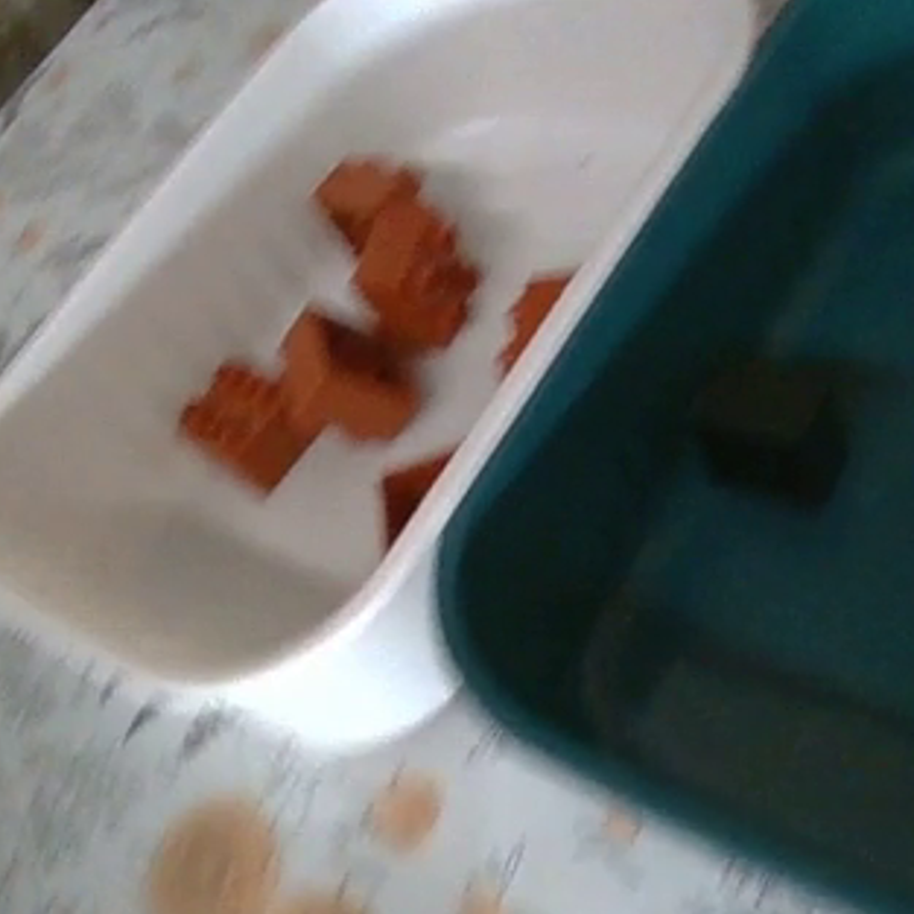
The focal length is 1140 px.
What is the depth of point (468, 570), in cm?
23.9
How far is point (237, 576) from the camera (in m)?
0.341
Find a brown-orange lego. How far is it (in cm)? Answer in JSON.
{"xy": [343, 378], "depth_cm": 31.8}
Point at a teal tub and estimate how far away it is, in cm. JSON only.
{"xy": [757, 670], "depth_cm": 27.5}
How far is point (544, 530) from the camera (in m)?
0.262
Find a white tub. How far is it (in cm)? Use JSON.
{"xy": [550, 74], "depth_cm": 36.7}
